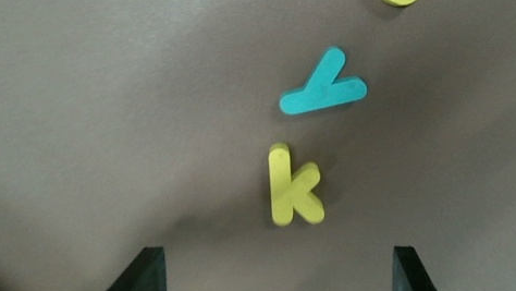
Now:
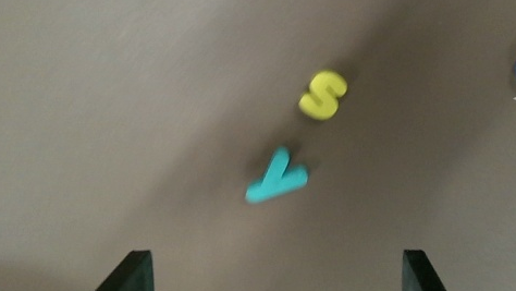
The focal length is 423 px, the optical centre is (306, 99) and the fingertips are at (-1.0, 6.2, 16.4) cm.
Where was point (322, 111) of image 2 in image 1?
out of view
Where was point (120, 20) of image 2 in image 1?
out of view
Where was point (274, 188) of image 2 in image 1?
[321, 97]
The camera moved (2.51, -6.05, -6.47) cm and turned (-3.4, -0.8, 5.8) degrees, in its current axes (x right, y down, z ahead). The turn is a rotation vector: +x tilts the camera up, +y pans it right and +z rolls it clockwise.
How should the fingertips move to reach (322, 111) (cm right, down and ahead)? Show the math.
Same point in image 1: out of view, so can't triangulate
Estimated depth ≈ 22.4 cm
Right of the camera = (x − centre x) × depth / focal length = (322 − 306) × 22.4 / 423 = 0.8 cm
Down from the camera = (y − centre y) × depth / focal length = (111 − 99) × 22.4 / 423 = 0.6 cm
Offset = (right, down, depth) − fingertips = (0.8, 0.6, 22.4) − (-1.0, 6.2, 16.4) = (1.8, -5.6, 6.0) cm
Between the fingers? no
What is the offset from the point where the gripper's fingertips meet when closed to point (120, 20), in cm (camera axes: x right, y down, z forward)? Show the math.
Same point in image 1: out of view, so can't triangulate
Estimated depth ≈ 21.1 cm
Right of the camera = (x − centre x) × depth / focal length = (120 − 306) × 21.1 / 423 = -9.3 cm
Down from the camera = (y − centre y) × depth / focal length = (20 − 99) × 21.1 / 423 = -3.9 cm
Offset = (right, down, depth) − fingertips = (-9.3, -3.9, 21.1) − (-1.0, 6.2, 16.4) = (-8.3, -10.1, 4.7) cm
Between the fingers? no
